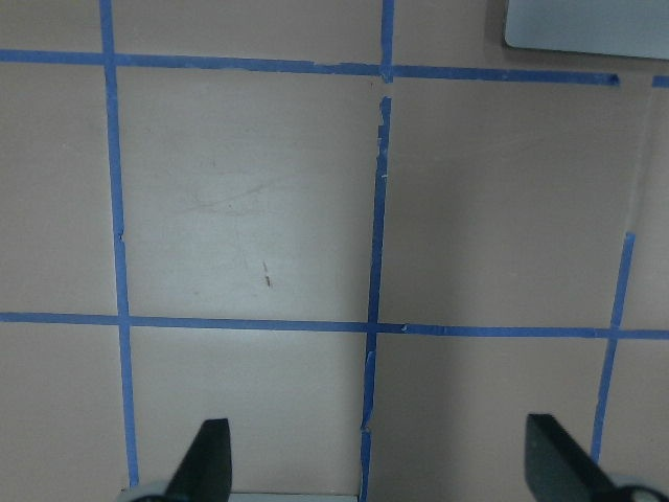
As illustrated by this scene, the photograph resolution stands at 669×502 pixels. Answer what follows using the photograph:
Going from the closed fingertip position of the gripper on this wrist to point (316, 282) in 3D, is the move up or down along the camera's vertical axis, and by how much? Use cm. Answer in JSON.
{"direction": "up", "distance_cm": 2.9}

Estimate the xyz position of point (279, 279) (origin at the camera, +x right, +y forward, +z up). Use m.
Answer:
(-0.055, 0.466, -0.026)

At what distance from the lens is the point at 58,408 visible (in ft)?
1.615

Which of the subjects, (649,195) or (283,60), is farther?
(649,195)

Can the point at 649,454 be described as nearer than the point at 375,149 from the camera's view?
No

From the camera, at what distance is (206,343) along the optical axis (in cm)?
47.9

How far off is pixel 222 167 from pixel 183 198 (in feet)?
0.151

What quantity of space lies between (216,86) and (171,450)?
367 mm

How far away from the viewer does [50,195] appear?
1.455 feet

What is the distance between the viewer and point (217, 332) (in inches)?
18.76

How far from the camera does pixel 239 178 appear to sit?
17.46 inches

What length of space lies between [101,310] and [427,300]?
1.036 feet

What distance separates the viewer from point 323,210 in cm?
45.1

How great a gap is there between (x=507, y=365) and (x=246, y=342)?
263 millimetres

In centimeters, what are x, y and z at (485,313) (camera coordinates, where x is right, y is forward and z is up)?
(14.6, 47.6, -5.9)

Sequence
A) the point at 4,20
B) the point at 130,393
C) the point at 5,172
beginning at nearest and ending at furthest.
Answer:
the point at 4,20 < the point at 5,172 < the point at 130,393

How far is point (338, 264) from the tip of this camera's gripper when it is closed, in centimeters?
30.7

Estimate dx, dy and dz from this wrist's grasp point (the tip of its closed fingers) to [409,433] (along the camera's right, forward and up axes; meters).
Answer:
(0.062, 0.344, -0.130)

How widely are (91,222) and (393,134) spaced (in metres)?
0.290

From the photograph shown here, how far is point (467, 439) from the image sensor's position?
0.507 metres

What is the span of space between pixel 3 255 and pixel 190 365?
203mm

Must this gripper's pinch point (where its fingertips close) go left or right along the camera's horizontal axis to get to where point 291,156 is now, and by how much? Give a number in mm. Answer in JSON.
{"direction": "left", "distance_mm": 54}

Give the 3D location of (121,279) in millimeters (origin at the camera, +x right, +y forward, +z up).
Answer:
(-206, 463, -26)

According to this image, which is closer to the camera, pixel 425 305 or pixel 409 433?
pixel 425 305

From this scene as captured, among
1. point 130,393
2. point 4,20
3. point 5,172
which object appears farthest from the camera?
point 130,393

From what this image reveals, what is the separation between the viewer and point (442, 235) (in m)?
0.458

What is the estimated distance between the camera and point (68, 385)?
0.487 m
